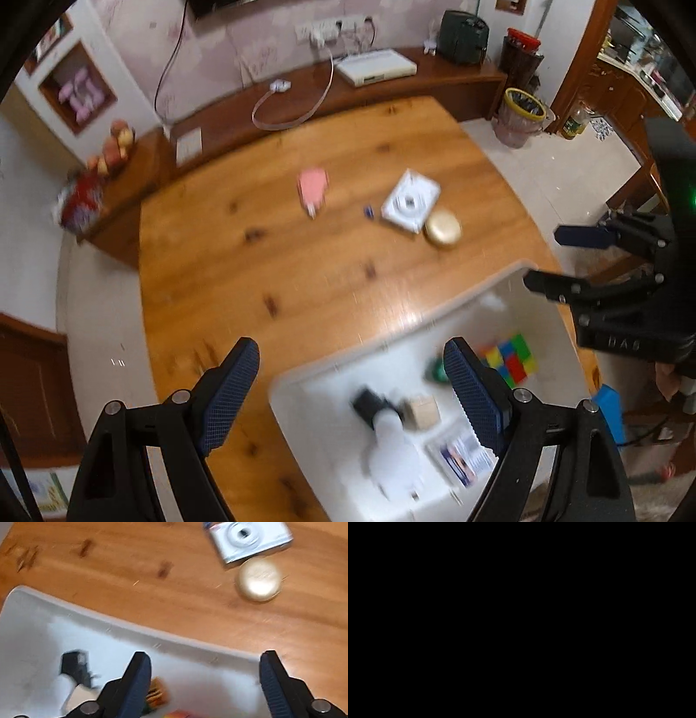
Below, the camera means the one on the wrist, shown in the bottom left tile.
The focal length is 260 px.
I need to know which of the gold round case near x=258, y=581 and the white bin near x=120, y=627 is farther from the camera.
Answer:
the gold round case
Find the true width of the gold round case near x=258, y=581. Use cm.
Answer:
5.3 cm
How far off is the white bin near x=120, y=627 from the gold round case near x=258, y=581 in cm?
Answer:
15.4 cm
